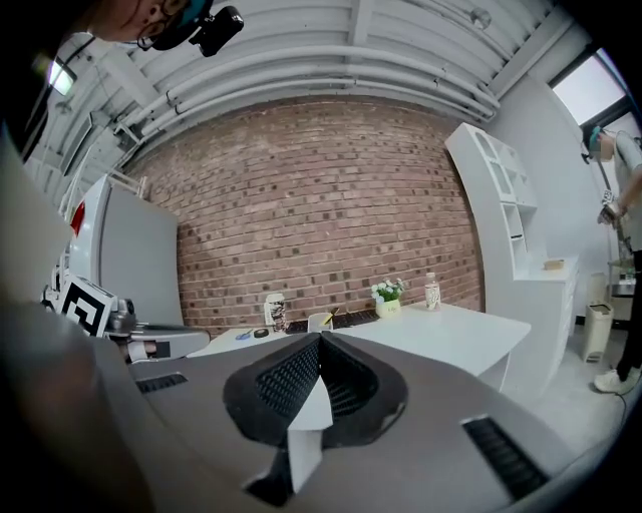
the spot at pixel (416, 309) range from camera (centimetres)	67.0
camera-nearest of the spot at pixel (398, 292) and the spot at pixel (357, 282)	spot at pixel (398, 292)
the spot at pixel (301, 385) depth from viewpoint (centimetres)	7.7
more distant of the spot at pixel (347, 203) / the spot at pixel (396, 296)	spot at pixel (347, 203)
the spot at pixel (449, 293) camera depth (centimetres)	82.3
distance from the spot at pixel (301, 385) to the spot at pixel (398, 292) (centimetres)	71.7
